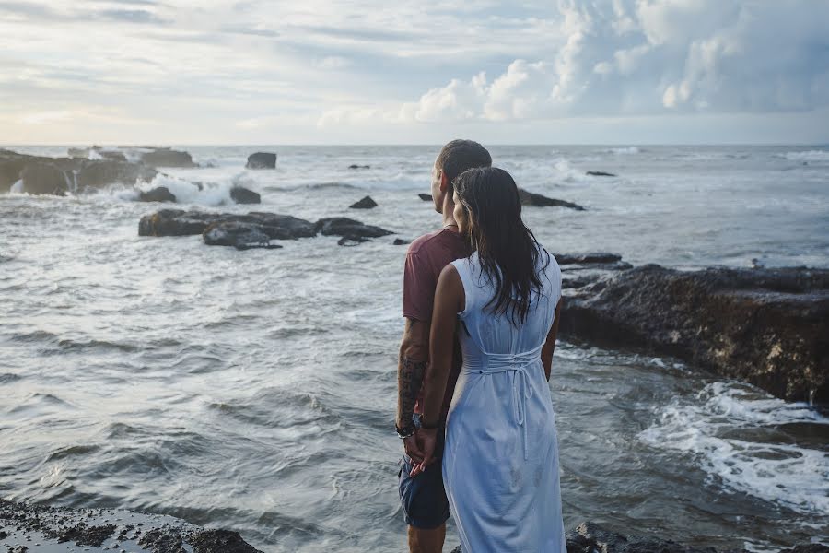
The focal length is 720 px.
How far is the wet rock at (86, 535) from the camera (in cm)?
321.9
